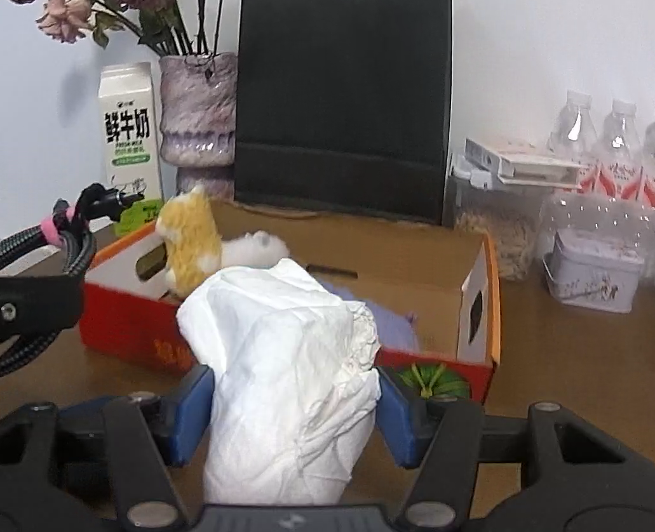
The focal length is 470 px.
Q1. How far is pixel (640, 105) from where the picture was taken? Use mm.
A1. It's 478 mm away.

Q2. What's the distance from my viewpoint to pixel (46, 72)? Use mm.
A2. Close to 746 mm.

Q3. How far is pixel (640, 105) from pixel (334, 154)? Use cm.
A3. The distance is about 40.3 cm.

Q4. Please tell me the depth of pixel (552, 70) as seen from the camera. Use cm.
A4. About 50.7 cm.

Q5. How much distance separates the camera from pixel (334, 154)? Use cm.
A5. Approximately 52.9 cm.

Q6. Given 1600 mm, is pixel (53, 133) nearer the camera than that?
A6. yep

